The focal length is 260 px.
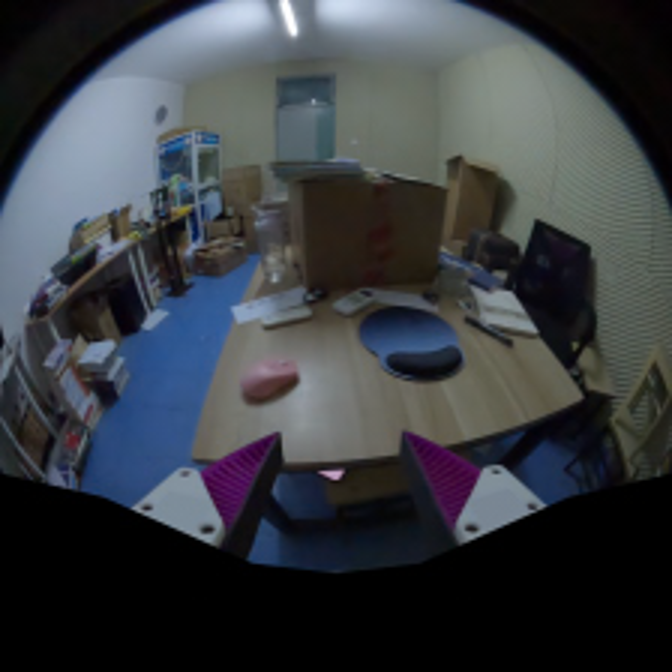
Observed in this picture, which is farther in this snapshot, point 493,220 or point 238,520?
point 493,220

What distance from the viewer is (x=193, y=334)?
1.806 metres

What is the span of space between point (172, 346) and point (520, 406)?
2042mm

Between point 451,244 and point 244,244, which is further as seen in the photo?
point 244,244

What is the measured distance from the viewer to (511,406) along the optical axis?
393 mm

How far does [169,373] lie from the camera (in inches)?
57.65

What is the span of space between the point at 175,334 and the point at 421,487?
7.059ft

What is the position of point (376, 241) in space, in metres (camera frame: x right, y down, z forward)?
(0.108, -0.254, 0.676)

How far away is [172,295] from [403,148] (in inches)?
143.79

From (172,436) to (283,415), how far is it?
1.114 metres

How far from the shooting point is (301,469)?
33.9 centimetres

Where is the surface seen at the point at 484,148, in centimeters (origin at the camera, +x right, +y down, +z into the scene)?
(158.1, -199.7, 189.1)

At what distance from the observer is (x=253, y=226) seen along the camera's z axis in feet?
10.223

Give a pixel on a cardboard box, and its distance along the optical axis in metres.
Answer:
(367,226), 0.646 metres

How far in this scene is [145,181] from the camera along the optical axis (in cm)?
211.7

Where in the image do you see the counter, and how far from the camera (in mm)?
[481, 391], 429 mm

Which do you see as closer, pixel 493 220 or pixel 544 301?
pixel 544 301

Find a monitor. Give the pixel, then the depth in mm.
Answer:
(556, 286), 1055 mm

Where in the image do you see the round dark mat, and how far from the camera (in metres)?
(412, 340), 0.550 metres

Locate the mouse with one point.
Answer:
[271,382]

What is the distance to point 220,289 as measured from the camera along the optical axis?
2.405 m

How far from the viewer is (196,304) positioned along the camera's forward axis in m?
2.173
